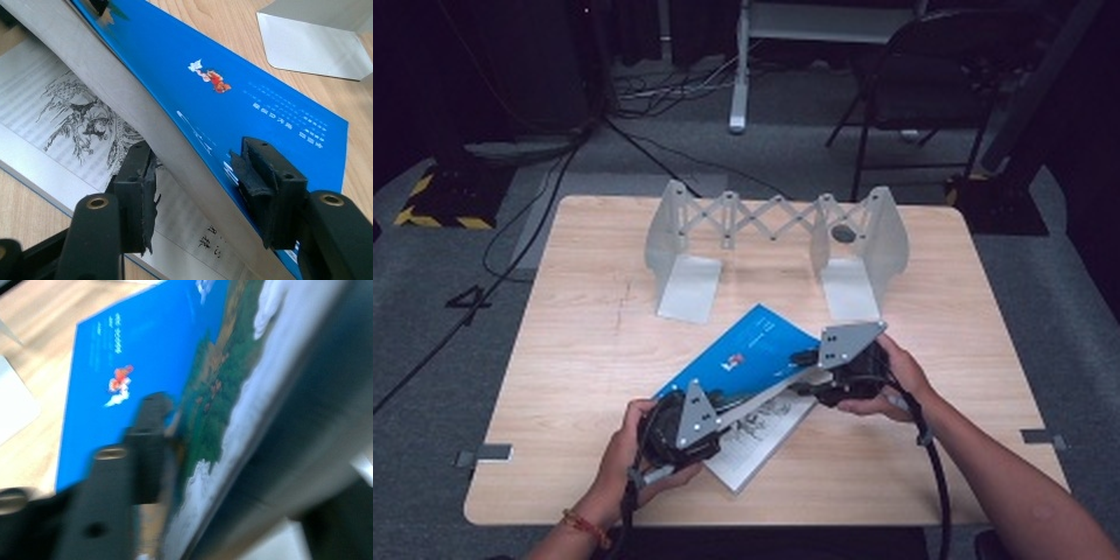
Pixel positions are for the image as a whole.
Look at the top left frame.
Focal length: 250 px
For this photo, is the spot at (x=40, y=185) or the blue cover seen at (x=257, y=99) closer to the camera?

the spot at (x=40, y=185)

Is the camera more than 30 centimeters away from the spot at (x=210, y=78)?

No

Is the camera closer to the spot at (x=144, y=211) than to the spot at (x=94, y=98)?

Yes

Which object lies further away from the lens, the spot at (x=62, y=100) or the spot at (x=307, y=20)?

That's the spot at (x=307, y=20).

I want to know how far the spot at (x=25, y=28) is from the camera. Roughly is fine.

It's roughly 21 centimeters from the lens.

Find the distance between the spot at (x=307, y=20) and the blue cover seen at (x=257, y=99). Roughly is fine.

~19 centimeters

